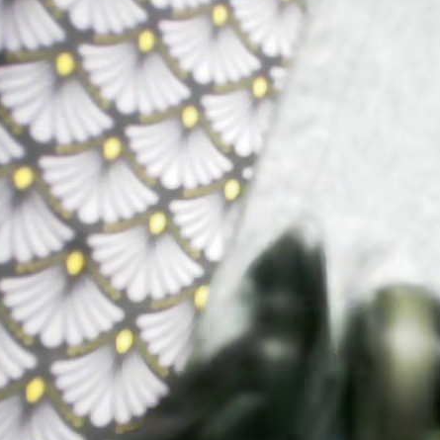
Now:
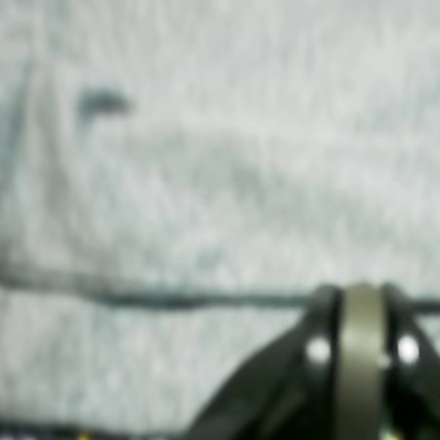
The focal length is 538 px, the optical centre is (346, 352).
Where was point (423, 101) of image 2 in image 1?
out of view
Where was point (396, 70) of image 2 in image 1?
out of view
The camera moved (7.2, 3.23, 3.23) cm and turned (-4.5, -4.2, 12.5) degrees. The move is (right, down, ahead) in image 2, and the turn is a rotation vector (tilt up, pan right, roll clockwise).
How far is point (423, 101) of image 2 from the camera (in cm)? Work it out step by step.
Match in image 1: out of view, so can't triangulate
Depth by eye: about 17.9 cm
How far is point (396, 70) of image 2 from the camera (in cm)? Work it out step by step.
Match in image 1: out of view, so can't triangulate
Depth by eye: about 17.8 cm
